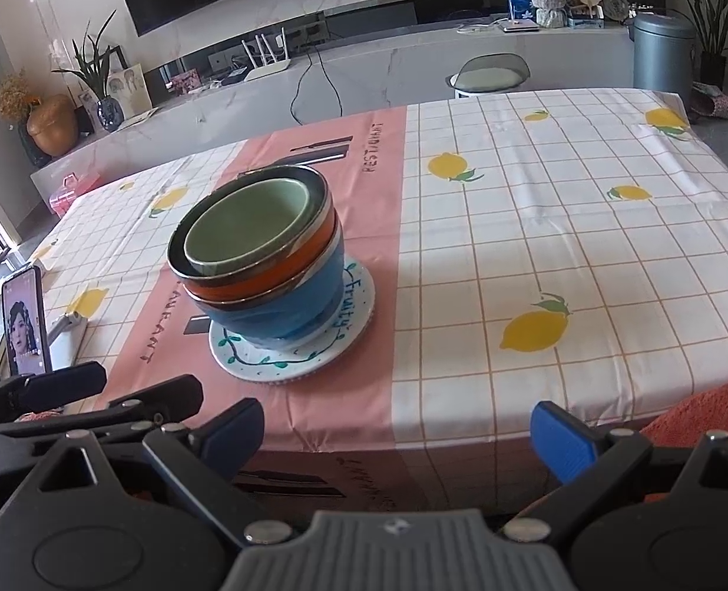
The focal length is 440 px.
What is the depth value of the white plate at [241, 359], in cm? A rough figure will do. 34
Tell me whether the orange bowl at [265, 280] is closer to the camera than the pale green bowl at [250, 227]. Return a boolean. True
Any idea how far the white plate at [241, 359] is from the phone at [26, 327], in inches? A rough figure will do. 11
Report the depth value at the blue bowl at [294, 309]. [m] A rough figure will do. 0.30
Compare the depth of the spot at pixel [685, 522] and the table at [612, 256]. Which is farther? table at [612, 256]
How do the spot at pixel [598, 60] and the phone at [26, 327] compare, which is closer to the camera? phone at [26, 327]
